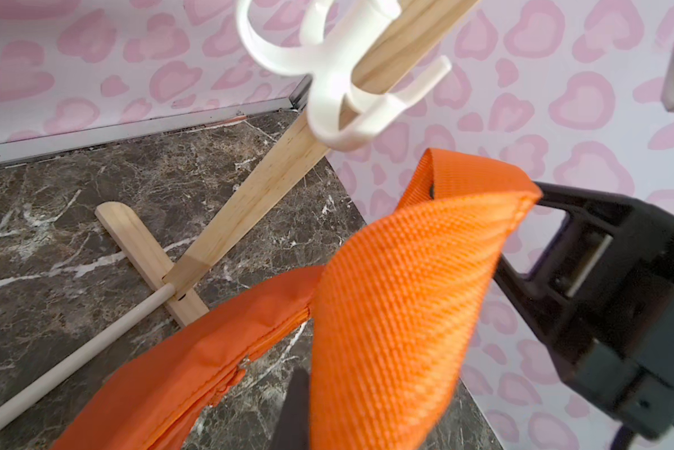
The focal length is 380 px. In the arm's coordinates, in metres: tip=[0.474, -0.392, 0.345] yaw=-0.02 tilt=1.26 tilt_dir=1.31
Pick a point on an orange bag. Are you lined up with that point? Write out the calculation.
Orange bag: at (377, 411)
Going straight down, the gripper lands at: (314, 386)
Gap right in the picture ~ -0.009 m, ignoring height (the point only appears right of the landing spot because of the viewpoint)
Gap up in the picture ~ -0.010 m
Picture right, in the arm's axes = (cos(yaw), sin(yaw)) = (cos(-0.02), sin(-0.02)) = (1.000, -0.020)
Picture up, in the arm's axes = (-sin(yaw), cos(yaw)) = (0.020, 1.000)
Move = gap right * picture right + gap up * picture up = -0.009 * (1.000, -0.020) + (-0.010) * (0.020, 1.000) = (-0.009, -0.010) m
New position = tip + move = (0.474, -0.392) + (-0.009, -0.010) = (0.465, -0.402) m
Length of the move = sqrt((-0.009)**2 + (-0.010)**2) = 0.013 m
Lined up (within 0.02 m)? 0.013 < 0.02, so yes
